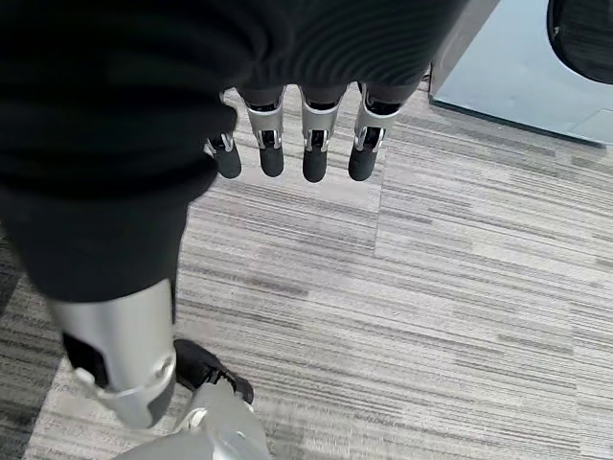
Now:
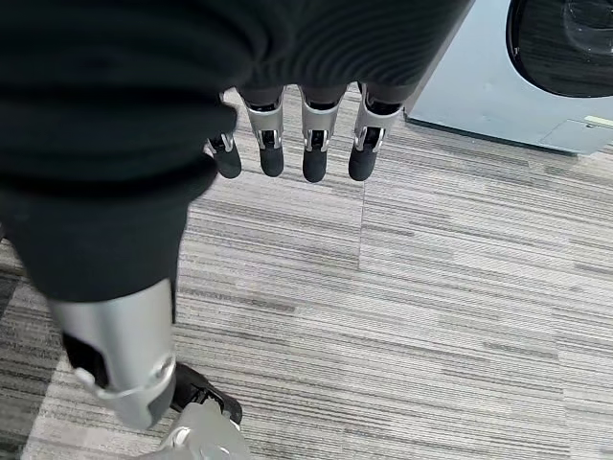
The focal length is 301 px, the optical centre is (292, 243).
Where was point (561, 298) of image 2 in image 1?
[580, 293]
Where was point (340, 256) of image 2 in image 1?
[356, 241]
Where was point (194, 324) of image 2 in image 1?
[207, 304]
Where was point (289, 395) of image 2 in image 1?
[300, 378]
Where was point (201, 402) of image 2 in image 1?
[214, 383]
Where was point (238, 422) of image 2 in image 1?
[250, 402]
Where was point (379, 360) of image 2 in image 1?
[392, 348]
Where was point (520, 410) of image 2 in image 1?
[532, 404]
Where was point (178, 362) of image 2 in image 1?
[191, 342]
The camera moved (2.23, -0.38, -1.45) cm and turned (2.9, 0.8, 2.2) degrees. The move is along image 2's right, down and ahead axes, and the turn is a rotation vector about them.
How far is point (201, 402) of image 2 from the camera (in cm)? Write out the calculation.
Match in image 1: (214, 383)
Lens distortion: small
Without the rotation = (214, 383) rotated by (-2.9, -0.8, -2.2) degrees = (213, 406)
Disparity in x = 213 − 201 = 12 px
Pixels from centre = 213 − 292 = -79 px
Depth = (focal length × move right − pixels from centre × move ahead) / disparity = (301 × 2.23 − (-79) × (-1.45)) / 12 = (671.23 − 114.55) / 12 = 556.68 / 12 = 46.4 cm
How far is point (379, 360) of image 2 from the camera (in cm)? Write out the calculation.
Match in image 1: (392, 348)
Lens distortion: small
Without the rotation = (392, 348) rotated by (-2.9, -0.8, -2.2) degrees = (393, 361)
Disparity in x = 393 − 379 = 14 px
Pixels from centre = 393 − 292 = 101 px
Depth = (focal length × move right − pixels from centre × move ahead) / disparity = (301 × 2.23 − 101 × (-1.45)) / 14 = (671.23 − (-146.45)) / 14 = 817.68 / 14 = 58.4 cm
